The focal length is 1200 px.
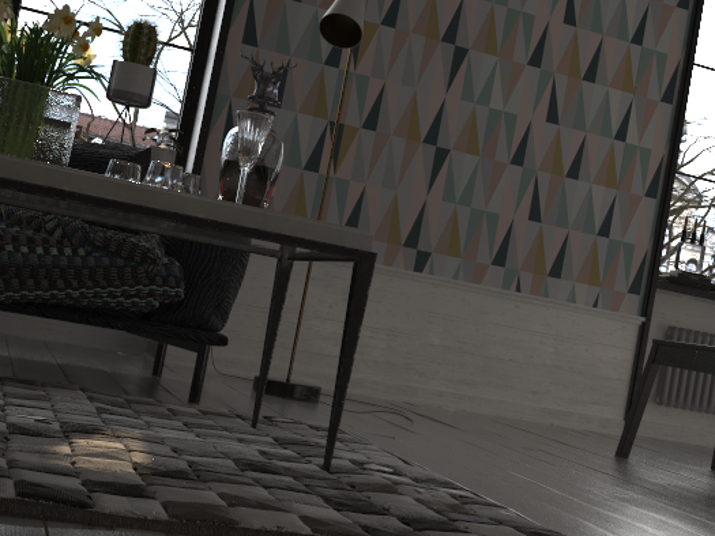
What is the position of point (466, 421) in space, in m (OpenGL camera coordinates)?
(0.45, -0.63, -4.96)

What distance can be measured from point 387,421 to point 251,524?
2.55 meters

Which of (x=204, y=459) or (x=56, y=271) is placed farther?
(x=56, y=271)

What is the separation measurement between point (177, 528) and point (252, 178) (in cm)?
134

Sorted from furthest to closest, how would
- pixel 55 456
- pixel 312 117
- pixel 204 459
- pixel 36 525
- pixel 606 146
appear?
pixel 606 146 → pixel 312 117 → pixel 204 459 → pixel 55 456 → pixel 36 525

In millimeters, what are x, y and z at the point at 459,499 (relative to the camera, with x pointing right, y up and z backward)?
(194, -438, -2274)

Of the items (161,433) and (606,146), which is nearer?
(161,433)

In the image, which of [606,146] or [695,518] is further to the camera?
[606,146]

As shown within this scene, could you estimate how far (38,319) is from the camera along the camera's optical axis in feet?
17.7

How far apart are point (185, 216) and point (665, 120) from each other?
13.6 ft

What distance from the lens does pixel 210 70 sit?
5.31m

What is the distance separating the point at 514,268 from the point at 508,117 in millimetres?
723

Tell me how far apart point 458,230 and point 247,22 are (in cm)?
135

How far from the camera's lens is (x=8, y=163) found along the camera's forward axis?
7.34ft

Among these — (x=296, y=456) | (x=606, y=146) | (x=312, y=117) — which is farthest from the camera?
(x=606, y=146)

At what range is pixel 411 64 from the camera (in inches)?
219

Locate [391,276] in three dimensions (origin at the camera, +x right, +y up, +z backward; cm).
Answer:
(16, -4, -554)

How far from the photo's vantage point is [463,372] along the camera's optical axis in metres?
5.65

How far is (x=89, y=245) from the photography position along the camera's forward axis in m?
3.49

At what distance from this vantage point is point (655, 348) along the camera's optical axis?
4.40 metres

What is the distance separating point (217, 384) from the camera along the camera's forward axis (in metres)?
4.57

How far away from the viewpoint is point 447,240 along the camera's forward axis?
222 inches

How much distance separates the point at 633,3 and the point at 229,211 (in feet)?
13.4
